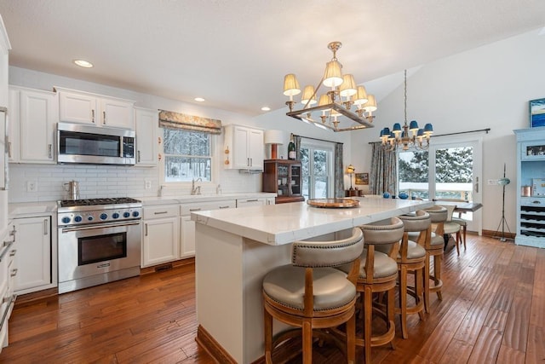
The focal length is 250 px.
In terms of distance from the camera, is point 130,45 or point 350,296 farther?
point 130,45

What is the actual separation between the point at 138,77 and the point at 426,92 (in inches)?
252

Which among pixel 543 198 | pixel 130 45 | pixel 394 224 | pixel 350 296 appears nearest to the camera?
pixel 350 296

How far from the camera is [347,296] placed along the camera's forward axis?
1369mm

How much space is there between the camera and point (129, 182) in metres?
3.72

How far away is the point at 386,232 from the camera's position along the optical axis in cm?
161

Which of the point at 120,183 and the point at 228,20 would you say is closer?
the point at 228,20

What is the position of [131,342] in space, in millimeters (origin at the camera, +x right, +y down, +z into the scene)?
(-1066, 1211, 1913)

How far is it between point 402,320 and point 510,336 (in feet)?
2.82

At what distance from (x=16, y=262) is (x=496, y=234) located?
781 centimetres

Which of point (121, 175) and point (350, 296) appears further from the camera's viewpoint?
point (121, 175)

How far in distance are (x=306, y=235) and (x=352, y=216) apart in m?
0.61

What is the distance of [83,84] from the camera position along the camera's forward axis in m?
3.40

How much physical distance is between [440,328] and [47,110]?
4486mm

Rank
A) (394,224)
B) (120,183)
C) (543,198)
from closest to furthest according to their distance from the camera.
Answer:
1. (394,224)
2. (120,183)
3. (543,198)

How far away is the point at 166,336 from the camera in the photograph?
6.53 ft

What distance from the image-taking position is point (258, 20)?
2.10 metres

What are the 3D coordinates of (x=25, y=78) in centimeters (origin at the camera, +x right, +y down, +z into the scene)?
(-296, -125, 304)

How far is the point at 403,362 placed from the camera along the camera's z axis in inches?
66.6

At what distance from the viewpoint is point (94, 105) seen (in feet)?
10.3

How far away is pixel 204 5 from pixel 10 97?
239 cm

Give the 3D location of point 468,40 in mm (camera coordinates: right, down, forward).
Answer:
(1863, -1342, 2400)

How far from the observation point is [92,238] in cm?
288
